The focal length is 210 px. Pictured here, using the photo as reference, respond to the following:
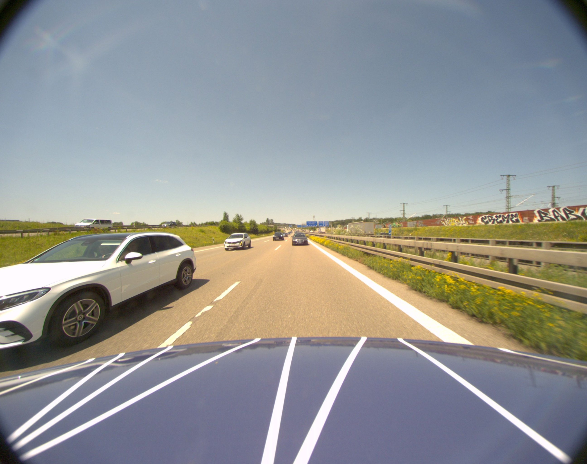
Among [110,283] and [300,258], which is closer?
[110,283]

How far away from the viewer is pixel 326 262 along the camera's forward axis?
35.6 feet

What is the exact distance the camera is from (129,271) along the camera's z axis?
403 centimetres

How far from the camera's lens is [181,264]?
5.70 meters

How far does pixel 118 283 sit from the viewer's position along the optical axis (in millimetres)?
3706

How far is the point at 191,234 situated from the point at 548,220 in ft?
197

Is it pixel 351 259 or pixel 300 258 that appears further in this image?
pixel 300 258

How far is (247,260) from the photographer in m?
12.5

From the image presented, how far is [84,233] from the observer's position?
22.7m

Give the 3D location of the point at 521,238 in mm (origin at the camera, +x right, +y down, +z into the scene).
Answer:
(33060, 525, 30022)

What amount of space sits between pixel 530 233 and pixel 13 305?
4660 centimetres

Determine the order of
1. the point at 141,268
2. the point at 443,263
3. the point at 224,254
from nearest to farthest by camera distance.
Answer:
the point at 141,268, the point at 443,263, the point at 224,254

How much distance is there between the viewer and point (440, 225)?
176 ft

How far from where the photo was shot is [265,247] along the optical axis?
73.3ft

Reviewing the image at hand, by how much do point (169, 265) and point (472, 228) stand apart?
172 ft

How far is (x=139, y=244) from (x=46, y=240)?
22345mm

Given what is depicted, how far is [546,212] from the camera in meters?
31.2

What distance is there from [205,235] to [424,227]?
56703 mm

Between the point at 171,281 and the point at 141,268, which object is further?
the point at 171,281

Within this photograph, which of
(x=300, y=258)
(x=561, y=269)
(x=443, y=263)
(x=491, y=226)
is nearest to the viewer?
(x=561, y=269)

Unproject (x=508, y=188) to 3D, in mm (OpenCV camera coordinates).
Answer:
(47230, -10033, 45532)

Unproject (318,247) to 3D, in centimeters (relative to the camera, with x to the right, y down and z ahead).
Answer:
(237, 130, 2039)

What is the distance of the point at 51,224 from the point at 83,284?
44619 mm
